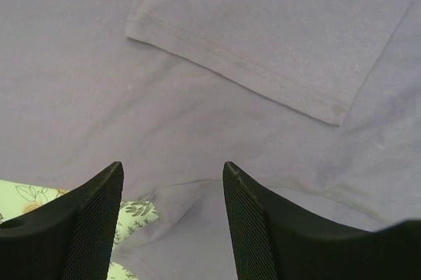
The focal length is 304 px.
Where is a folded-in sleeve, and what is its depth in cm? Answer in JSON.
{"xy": [267, 34], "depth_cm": 23.0}
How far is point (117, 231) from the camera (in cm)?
29.0
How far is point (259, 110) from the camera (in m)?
0.24
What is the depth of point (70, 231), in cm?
7.5
